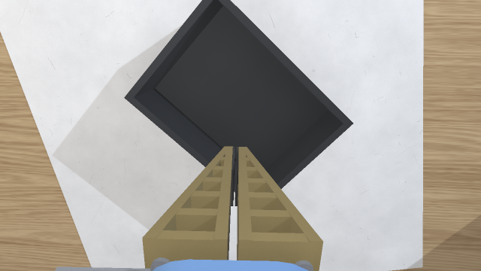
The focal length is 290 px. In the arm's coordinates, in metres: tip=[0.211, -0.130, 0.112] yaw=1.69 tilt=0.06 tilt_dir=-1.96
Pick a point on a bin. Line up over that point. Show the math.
Bin: pixel (236, 95)
Going straight down, the gripper lands at: (245, 101)
Error right in the picture ≈ -0.010 m
Error up in the picture ≈ 0.006 m
Picture right, in the arm's axes = (cos(yaw), sin(yaw)) = (cos(1.69), sin(1.69)) = (-0.119, 0.993)
Picture up, in the arm's axes = (-sin(yaw), cos(yaw)) = (-0.993, -0.119)
Move = error right * picture right + error up * picture up = -0.010 * (-0.119, 0.993) + 0.006 * (-0.993, -0.119) = (-0.005, -0.011) m
Target = tip + move = (0.211, -0.130) + (-0.005, -0.011) = (0.206, -0.141) m
Length of the move = sqrt((-0.005)^2 + (-0.011)^2) = 0.012 m
Lined up before the move (within 0.02 m)? 0.012 < 0.02, so yes
